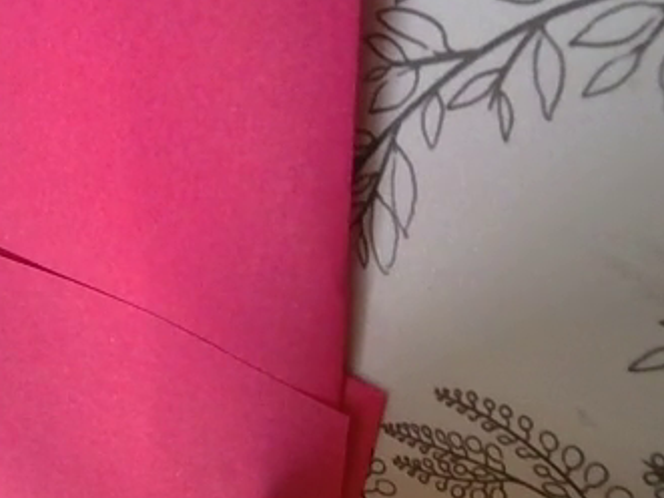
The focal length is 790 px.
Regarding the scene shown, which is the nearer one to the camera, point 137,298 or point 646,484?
point 646,484

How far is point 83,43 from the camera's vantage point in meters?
0.08

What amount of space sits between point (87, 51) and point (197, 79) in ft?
0.05

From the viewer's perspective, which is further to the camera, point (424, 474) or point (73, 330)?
point (73, 330)

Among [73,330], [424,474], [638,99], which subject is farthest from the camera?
[73,330]

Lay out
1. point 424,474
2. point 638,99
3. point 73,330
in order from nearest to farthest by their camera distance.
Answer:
point 638,99 → point 424,474 → point 73,330

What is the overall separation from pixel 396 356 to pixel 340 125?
2.2cm

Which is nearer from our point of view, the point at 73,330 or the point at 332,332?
the point at 332,332

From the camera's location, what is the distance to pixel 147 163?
0.274 feet

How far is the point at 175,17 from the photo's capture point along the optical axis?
76mm

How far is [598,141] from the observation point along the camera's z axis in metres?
0.06

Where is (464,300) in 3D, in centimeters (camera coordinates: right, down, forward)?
(1.1, 0.4, 6.9)

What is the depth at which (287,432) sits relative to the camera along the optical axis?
0.08 meters

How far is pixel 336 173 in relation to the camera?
7.1 cm

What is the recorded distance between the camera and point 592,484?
68 millimetres

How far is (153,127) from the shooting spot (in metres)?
0.08

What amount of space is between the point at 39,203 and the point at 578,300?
66 mm

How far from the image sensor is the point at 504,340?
0.07 meters

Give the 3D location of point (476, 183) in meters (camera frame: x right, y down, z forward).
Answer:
(0.012, -0.005, 0.066)

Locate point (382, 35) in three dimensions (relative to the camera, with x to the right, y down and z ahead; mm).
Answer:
(4, -18, 67)

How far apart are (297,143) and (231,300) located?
0.02 m
